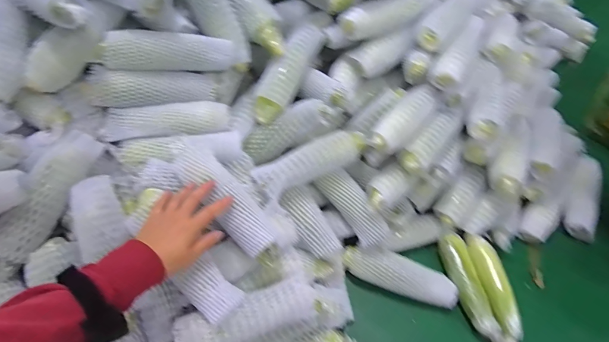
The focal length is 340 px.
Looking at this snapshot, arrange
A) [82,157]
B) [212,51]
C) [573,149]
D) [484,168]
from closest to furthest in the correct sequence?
[82,157] → [212,51] → [484,168] → [573,149]

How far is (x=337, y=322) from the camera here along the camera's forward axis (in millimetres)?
634

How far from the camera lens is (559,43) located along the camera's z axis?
1054 mm

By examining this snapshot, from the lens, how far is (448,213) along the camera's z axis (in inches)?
28.77

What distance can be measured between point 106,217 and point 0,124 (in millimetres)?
206

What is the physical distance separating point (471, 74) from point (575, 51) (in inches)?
27.88

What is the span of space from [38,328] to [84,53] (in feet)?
1.429

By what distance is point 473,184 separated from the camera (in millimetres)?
729

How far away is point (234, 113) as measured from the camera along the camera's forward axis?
2.195 feet

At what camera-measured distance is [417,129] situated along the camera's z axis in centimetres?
64.7

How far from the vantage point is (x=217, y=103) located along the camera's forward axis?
2.122ft

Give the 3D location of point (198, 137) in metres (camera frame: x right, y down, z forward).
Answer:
(-0.187, -0.059, 0.597)

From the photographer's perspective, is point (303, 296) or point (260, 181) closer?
point (303, 296)

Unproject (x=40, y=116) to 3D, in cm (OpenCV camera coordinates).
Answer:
(-42.7, -8.9, 54.8)

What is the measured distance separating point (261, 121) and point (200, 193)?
215 mm

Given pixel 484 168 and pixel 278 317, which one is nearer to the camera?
pixel 278 317

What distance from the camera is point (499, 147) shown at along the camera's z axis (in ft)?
2.247

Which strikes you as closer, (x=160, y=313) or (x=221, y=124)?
(x=160, y=313)

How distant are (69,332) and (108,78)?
41.1 cm

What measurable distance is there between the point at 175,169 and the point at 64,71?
244mm

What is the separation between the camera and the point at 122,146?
0.601 meters

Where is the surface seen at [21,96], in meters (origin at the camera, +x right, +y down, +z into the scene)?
(-0.449, -0.118, 0.536)

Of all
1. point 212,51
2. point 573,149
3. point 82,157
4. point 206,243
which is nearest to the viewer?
point 206,243
